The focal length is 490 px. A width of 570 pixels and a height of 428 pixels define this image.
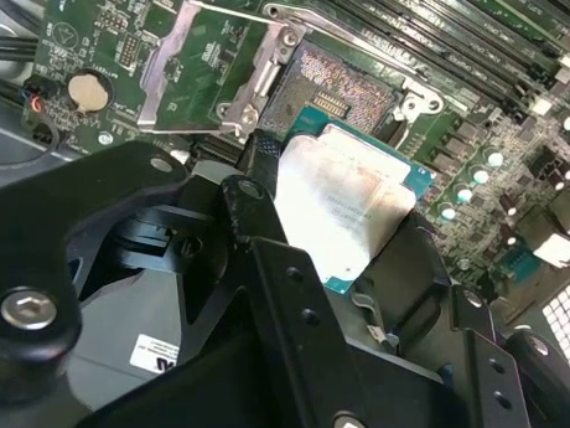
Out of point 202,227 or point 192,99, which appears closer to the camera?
point 202,227

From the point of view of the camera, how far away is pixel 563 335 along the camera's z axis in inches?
10.25

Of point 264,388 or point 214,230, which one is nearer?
point 264,388

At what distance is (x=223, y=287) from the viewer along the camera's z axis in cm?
9.5

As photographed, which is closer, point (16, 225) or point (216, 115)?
point (16, 225)

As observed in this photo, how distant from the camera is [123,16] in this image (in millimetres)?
239

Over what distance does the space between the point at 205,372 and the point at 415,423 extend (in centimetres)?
3.5

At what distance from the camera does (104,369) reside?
0.626 ft

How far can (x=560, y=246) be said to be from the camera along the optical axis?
0.265 metres

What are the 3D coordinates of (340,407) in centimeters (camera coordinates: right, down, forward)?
(0.7, 2.5, 6.4)

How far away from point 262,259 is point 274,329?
1.5cm

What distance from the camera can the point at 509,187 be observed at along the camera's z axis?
0.279 m

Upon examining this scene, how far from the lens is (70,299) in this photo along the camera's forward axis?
0.065 m

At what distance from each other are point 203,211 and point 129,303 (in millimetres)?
133

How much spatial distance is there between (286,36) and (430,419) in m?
0.196

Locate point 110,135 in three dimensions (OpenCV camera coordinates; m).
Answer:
(-0.095, -0.043, 0.274)

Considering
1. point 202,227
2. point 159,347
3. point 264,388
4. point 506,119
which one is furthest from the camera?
point 506,119

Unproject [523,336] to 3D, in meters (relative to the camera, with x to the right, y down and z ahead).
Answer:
(0.054, 0.028, 0.109)

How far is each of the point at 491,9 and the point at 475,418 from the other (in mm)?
204

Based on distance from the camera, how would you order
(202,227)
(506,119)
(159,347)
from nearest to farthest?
(202,227), (159,347), (506,119)

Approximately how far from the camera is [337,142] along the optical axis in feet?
0.445

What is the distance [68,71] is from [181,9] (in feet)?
0.228

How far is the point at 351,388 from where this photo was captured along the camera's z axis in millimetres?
68
